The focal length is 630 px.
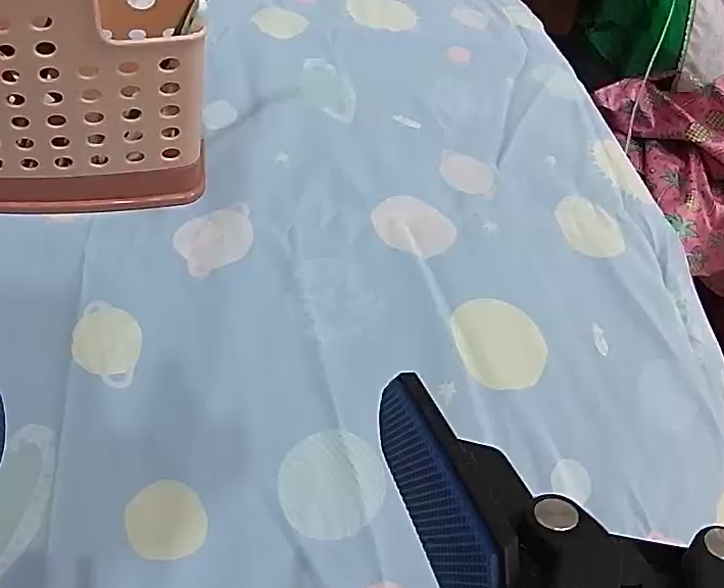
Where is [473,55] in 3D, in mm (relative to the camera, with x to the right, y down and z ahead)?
(97, -187, 484)

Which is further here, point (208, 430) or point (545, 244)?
point (545, 244)

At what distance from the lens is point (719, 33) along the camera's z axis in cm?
81.3

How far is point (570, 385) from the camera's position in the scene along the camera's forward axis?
316 millimetres

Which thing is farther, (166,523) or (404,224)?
(404,224)

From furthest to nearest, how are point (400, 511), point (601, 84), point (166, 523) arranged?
1. point (601, 84)
2. point (400, 511)
3. point (166, 523)

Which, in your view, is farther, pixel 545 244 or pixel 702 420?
pixel 545 244

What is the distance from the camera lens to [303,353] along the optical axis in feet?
0.970

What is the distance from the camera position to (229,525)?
0.245m

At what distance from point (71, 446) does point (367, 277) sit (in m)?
0.167

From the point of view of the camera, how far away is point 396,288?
0.327 m

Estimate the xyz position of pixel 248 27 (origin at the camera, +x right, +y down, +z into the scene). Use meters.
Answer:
(-0.081, -0.204, 0.450)

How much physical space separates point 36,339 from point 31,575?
4.50 inches

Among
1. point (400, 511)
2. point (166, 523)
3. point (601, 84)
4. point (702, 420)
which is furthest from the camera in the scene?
point (601, 84)

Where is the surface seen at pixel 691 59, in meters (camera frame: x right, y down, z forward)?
(0.523, -0.324, 0.823)

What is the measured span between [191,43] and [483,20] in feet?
1.134

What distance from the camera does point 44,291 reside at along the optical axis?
0.287 meters

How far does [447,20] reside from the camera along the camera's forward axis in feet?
1.680

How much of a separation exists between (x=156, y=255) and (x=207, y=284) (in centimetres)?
3.2

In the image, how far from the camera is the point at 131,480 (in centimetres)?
24.6

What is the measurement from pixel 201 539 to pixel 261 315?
11.1 centimetres

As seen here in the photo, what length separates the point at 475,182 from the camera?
390 mm

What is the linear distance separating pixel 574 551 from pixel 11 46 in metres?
0.281
